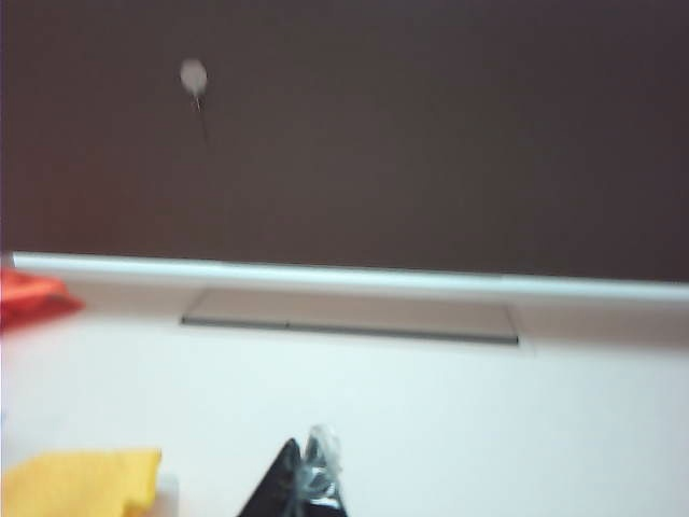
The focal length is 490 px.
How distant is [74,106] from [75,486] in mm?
473

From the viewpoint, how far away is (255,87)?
22.41 inches

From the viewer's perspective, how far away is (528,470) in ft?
1.174

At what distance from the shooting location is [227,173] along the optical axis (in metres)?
0.612

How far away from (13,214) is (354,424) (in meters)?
0.561

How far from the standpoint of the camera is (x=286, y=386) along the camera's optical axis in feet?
1.473

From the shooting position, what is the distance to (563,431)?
39.7 centimetres

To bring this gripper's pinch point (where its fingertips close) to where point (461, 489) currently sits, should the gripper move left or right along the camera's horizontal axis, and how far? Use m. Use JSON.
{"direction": "right", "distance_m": 0.086}

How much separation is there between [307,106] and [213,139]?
12.4 cm

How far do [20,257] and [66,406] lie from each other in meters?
0.397

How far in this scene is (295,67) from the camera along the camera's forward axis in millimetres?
557

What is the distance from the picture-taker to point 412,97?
55.6cm

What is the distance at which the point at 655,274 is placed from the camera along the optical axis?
23.82 inches

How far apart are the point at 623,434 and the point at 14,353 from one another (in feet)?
1.864

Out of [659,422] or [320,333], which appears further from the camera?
[320,333]

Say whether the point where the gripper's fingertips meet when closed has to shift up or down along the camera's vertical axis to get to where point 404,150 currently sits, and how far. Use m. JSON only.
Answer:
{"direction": "up", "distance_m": 0.163}

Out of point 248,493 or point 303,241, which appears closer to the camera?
point 248,493

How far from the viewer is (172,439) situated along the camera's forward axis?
38.2 cm

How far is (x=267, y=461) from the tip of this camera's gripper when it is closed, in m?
0.294

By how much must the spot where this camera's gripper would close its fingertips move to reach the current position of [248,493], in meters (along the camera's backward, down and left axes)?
(-0.239, 0.124, 0.061)

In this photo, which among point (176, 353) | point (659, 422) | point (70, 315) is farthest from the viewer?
point (70, 315)

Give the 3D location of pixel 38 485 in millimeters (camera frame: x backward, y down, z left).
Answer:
(-289, 135, 185)

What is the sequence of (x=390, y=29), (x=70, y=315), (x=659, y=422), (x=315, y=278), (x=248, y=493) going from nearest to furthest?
(x=248, y=493)
(x=659, y=422)
(x=390, y=29)
(x=70, y=315)
(x=315, y=278)

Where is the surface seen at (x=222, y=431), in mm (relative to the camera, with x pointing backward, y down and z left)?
(-392, 139, 102)

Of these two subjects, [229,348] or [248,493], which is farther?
[229,348]

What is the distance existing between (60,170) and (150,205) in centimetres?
12.0

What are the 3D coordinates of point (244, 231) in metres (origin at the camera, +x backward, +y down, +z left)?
(-0.639, -0.034, 0.138)
